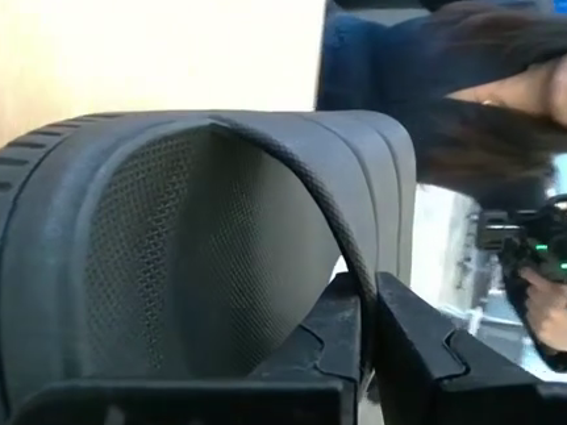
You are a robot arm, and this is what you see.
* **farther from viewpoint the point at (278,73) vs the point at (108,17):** The point at (278,73)
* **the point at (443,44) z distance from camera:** 678 millimeters
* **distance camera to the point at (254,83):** 432 millimeters
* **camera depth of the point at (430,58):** 689 millimeters
